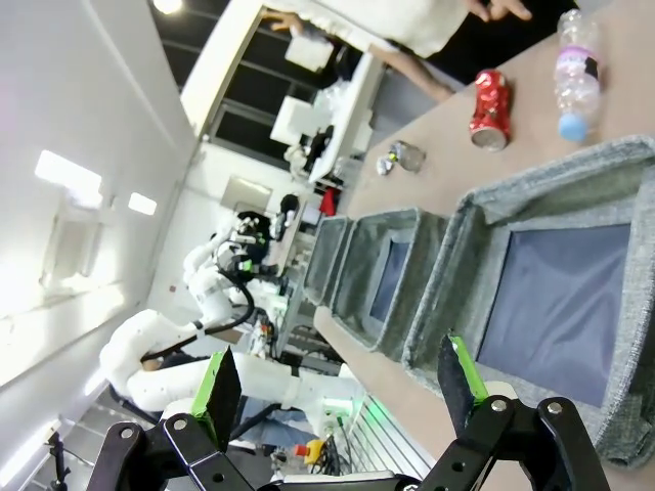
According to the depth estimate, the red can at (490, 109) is 475 millimeters from the camera.
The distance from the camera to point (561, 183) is 275 millimeters.
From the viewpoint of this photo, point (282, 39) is 5370 millimeters away.
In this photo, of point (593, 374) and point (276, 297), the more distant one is point (276, 297).
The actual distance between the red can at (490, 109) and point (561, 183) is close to 250 millimeters.
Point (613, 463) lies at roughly 164 millimeters from the camera.
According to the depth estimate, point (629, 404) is 158 millimeters from the camera.
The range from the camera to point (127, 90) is 2827 millimeters.
